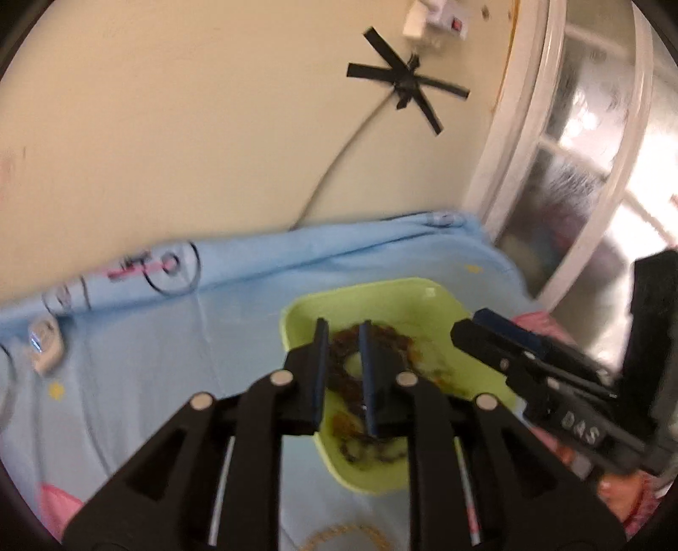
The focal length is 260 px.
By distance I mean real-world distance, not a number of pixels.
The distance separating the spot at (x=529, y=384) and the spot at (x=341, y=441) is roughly 15.0 cm.
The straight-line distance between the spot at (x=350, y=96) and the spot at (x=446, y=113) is 18.3 cm.
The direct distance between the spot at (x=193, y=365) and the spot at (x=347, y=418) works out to 15.1 cm.
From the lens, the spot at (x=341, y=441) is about 17.9 cm away.
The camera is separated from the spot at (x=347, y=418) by 19.4 cm.
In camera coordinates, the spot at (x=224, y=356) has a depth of 22.6 cm.
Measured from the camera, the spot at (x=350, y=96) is 25.8 cm away.
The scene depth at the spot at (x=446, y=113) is 33.9 cm.
